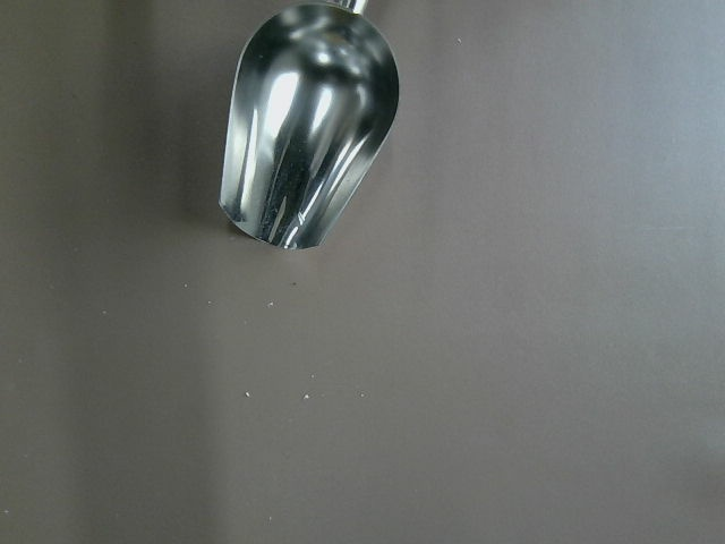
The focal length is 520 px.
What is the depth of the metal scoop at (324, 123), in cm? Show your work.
Physical size: about 9.5 cm
Opposite edges: (230, 111), (387, 132)
Size in the image = sqrt((387 - 230)^2 + (132 - 111)^2) = 158 px
Distance = focal length * physical size / size in the image = 520 * 9.5 / 158 = 31.3 cm
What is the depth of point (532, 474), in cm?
37.9
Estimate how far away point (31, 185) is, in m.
0.33
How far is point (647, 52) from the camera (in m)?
0.37
